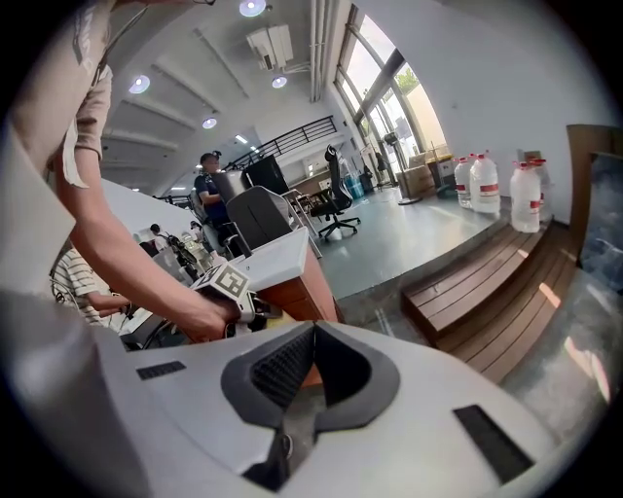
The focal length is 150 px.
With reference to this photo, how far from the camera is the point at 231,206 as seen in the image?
2.977 feet

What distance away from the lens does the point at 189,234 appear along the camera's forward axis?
3.785 meters

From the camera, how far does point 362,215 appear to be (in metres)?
2.460

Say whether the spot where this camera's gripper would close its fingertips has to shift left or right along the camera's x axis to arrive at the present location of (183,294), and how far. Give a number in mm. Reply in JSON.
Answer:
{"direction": "left", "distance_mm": 200}

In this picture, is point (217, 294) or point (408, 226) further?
point (408, 226)

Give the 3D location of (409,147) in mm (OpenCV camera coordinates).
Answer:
(2055, -2297, 2588)

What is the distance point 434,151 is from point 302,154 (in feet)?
16.342

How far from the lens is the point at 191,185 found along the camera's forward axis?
5567 mm

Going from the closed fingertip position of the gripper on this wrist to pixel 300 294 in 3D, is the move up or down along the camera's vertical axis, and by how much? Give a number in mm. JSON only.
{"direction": "down", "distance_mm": 58}

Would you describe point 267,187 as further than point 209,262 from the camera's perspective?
No

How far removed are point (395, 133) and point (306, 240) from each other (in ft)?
7.869

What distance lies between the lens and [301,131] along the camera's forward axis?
5.097m

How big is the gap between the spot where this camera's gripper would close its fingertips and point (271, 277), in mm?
239

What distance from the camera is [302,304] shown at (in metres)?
0.371

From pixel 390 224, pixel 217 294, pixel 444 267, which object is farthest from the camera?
pixel 390 224

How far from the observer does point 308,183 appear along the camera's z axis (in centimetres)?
616.1

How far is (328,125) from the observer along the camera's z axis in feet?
16.551

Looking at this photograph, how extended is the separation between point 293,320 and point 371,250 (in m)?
1.028

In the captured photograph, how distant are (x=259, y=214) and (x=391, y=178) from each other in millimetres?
4254

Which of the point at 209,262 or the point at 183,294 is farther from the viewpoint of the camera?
the point at 209,262

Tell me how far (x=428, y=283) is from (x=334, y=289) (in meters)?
0.591

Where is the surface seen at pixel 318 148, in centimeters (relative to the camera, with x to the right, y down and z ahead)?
(6.1, -403.8, 518.5)

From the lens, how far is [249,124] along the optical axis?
4.765 m

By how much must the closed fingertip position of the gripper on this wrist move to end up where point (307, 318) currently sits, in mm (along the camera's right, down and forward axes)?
(-21, 138, 282)

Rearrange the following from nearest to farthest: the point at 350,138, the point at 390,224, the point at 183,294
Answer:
the point at 183,294 → the point at 390,224 → the point at 350,138

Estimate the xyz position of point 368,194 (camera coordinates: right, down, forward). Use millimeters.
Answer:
(1696, -1856, 4586)

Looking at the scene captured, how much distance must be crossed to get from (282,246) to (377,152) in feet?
15.304
